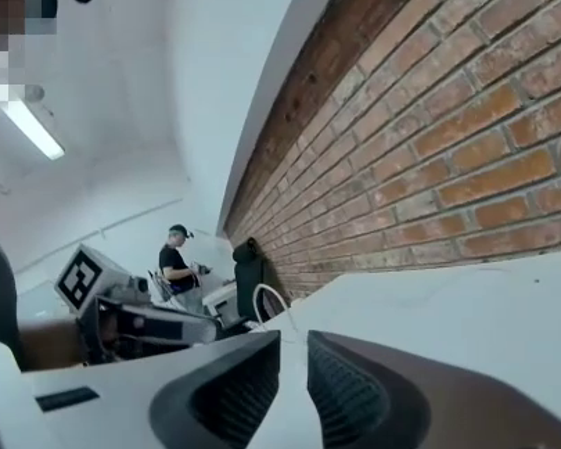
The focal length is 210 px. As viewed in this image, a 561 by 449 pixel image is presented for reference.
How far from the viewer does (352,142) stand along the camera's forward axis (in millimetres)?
540

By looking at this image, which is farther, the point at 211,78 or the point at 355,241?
the point at 211,78

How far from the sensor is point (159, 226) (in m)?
2.750

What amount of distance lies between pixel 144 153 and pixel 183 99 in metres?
1.824

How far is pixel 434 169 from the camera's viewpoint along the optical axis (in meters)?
0.374

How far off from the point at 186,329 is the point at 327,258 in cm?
74.3

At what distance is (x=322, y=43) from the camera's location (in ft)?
1.561

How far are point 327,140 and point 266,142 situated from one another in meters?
0.417

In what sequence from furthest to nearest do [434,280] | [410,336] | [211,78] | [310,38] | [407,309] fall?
[211,78] → [310,38] → [434,280] → [407,309] → [410,336]

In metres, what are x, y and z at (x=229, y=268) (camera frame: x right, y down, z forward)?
(-0.730, 0.618, 2.898)

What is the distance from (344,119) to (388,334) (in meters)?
0.533

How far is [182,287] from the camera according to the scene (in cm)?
230.6

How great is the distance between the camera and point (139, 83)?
6.163ft

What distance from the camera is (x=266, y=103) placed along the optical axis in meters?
0.690

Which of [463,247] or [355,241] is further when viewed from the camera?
[355,241]

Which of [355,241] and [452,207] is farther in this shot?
[355,241]

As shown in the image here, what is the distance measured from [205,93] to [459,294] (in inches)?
52.40

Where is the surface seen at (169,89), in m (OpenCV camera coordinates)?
(-1.341, -1.634, 2.134)

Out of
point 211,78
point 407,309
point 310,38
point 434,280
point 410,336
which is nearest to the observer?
point 410,336

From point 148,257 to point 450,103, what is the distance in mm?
3229

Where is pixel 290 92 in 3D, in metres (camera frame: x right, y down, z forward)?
(0.032, -0.470, 0.675)

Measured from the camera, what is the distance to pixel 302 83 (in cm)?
60.9

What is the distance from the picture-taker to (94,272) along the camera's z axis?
0.585ft
